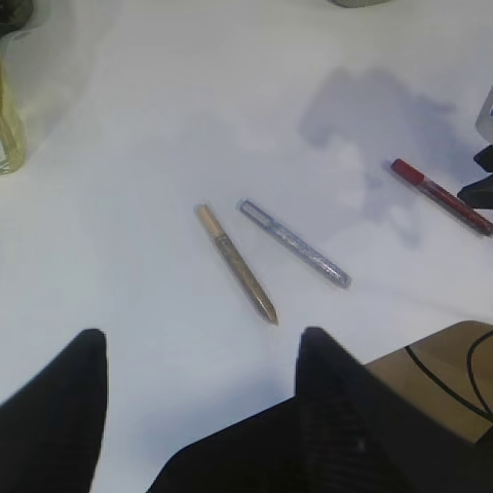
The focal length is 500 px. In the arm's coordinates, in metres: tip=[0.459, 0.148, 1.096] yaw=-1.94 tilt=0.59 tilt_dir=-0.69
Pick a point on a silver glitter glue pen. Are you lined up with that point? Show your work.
Silver glitter glue pen: at (260, 218)
Spot straight below the gripper: (116, 336)
Offset right in the image ≈ 0.131 m
Offset up in the image ≈ 0.111 m
Image right, in the arm's axes = (cos(yaw), sin(yaw)) = (cos(-1.94), sin(-1.94)) = (-0.361, -0.933)
Image up, in the arm's axes = (-sin(yaw), cos(yaw)) = (0.933, -0.361)
Move = offset right × image right + offset up × image up = 0.131 × (-0.361, -0.933) + 0.111 × (0.933, -0.361) = (0.056, -0.162) m
Goal = tip + move = (0.459, 0.148) + (0.056, -0.162) = (0.515, -0.014) m
Length of the move = √(0.056² + (-0.162)²) = 0.171 m
Lined up (within 0.02 m)? 0.171 ≥ 0.02, so no
